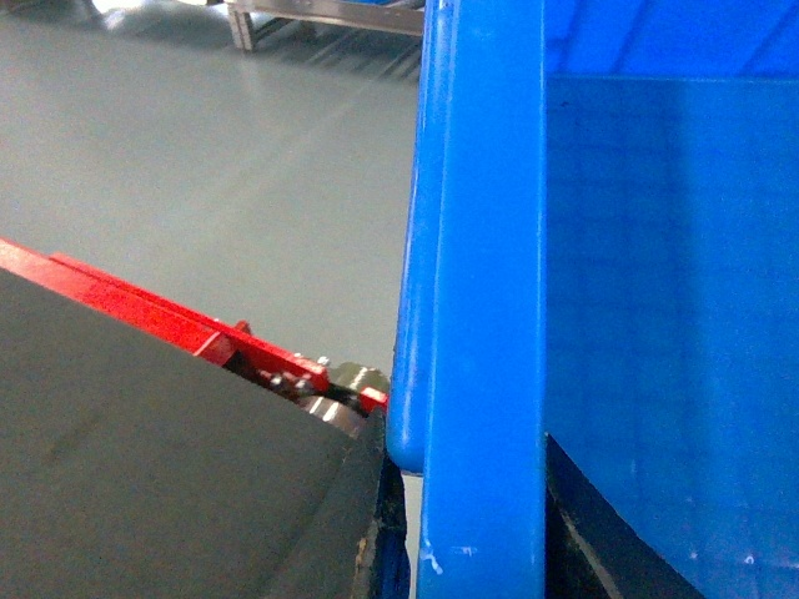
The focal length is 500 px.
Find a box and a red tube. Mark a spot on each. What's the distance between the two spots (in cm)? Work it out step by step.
Box: at (482, 311), depth ≈ 7.0 cm
Red tube: at (151, 311), depth ≈ 50.2 cm
Difference across the image ≈ 26.9 cm
Depth difference = 50.2 - 7.0 = 43.2 cm
Total distance = √(difference across the image² + depth difference²) = √(26.9² + 43.2²) = 50.9 cm
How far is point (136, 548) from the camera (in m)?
0.330
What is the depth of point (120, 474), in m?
0.367
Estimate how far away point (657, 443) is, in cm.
21.7
